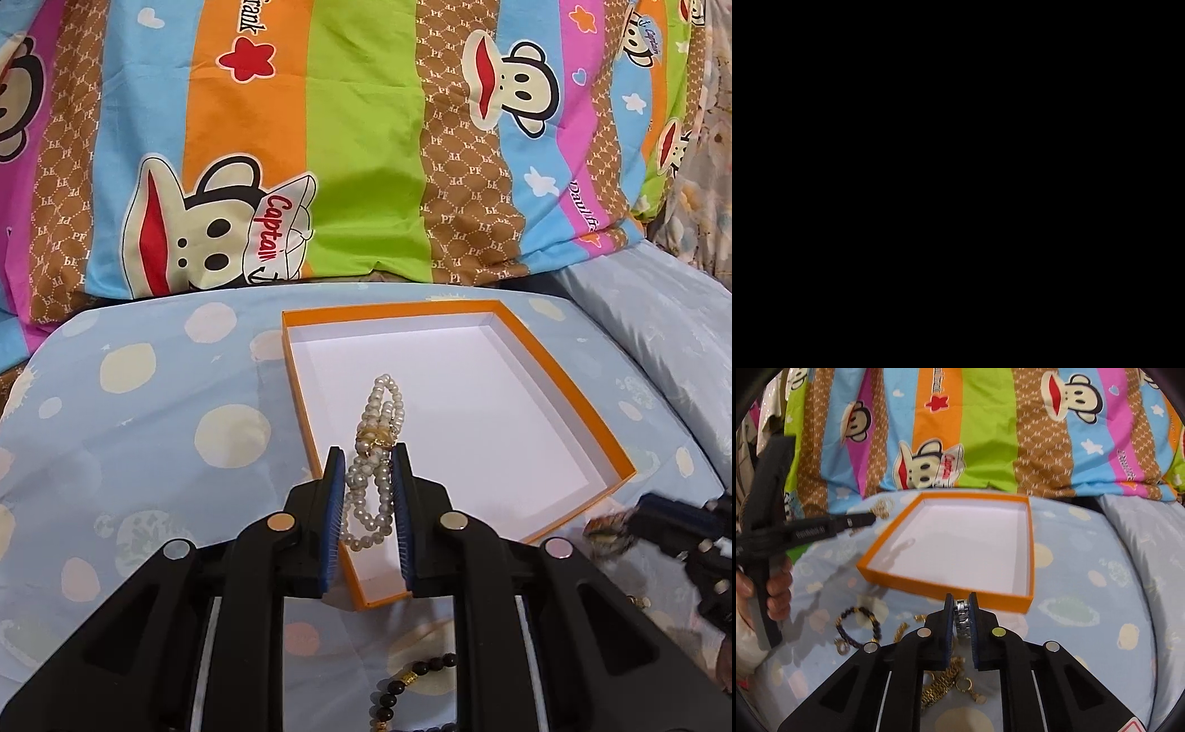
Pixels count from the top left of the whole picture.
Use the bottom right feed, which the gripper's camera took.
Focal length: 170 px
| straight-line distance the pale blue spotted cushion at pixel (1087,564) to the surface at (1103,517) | 0.174 m |
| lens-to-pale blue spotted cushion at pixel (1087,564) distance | 0.192 m |
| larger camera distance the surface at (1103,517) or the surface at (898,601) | The surface at (1103,517) |
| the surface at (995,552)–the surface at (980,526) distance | 0.064 m |
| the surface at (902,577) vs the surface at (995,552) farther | The surface at (995,552) |
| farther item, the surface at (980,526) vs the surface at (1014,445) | The surface at (1014,445) |
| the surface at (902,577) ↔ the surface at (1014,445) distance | 0.385 m |
